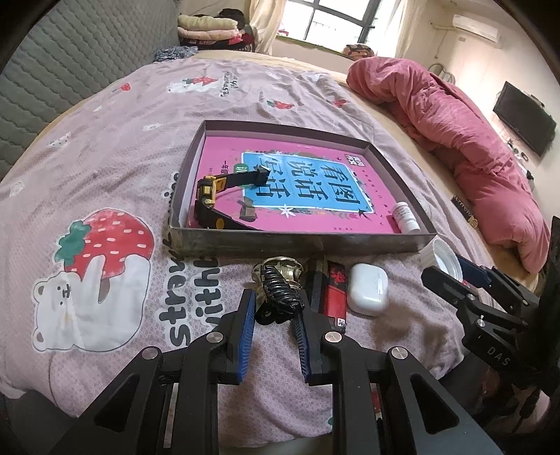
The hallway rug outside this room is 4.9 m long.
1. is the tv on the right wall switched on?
No, its screen is dark.
2. whats closer to the camera pixel (389,122) or the shallow box at (298,245)
the shallow box at (298,245)
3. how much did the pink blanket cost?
Can't tell its price from a photo.
4. What's the camera depth reading for the spot at (280,294)? In centimetres, please.
10.7 centimetres
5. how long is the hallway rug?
The hallway rug is 4.9 m long.
6. From the camera's point of view, how much farther is pixel (378,339) than pixel (320,423)? In centimetres, please.
4.4 centimetres
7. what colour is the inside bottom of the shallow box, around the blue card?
Bright pink
